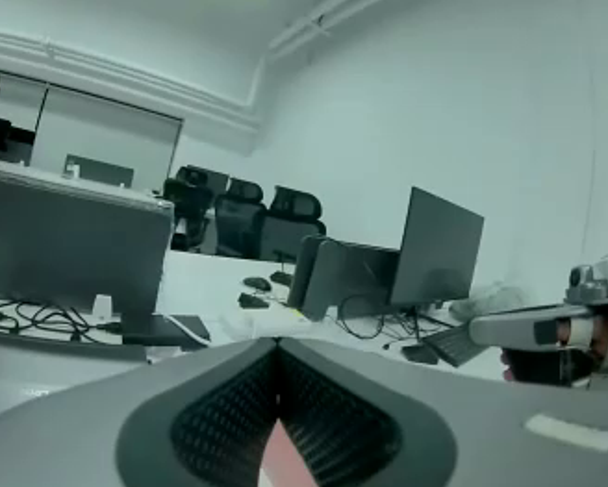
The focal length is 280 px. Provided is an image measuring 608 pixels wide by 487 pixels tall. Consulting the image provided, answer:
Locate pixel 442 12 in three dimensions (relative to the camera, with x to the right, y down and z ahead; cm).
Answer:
(106.2, -162.3, 152.6)

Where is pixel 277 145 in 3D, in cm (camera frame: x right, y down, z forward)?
(-30.9, -116.4, 315.7)

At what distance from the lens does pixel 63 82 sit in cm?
221.3

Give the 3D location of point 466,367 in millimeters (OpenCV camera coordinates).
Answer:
(469, 367, 748)

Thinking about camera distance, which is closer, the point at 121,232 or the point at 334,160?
the point at 121,232

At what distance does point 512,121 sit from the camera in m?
1.226

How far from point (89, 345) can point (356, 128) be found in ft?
7.403

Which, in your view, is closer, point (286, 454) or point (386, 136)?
point (286, 454)

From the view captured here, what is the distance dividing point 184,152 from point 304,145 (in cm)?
162.9

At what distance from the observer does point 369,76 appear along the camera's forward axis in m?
2.089

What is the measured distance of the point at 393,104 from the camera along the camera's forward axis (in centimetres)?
188.2

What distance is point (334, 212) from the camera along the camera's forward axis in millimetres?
2280

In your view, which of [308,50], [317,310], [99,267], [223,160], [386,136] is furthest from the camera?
[223,160]

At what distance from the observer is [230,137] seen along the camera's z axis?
3487 mm

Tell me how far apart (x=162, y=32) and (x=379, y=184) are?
300.2 centimetres

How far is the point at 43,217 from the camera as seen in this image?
0.392m

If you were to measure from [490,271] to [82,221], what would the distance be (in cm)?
162.3

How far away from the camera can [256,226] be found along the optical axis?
1492 mm

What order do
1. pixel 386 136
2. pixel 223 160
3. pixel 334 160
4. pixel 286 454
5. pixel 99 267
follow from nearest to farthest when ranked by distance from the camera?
pixel 286 454
pixel 99 267
pixel 386 136
pixel 334 160
pixel 223 160

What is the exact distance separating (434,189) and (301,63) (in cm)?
246.1

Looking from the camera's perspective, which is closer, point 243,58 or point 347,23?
point 347,23

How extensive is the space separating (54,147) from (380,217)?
3.591m

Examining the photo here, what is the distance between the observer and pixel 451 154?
1523 mm
